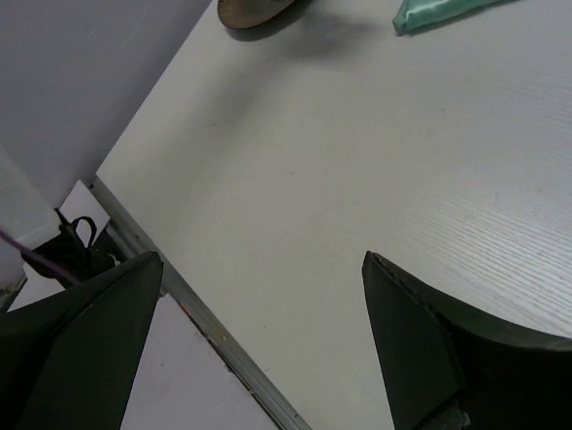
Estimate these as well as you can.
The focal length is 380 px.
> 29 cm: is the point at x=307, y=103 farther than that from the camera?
yes
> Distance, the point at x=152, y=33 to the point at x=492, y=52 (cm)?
65.3
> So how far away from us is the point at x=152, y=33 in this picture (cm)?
77.7
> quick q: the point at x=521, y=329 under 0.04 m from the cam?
no
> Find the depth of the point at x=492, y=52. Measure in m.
0.399
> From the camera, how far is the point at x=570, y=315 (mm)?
287
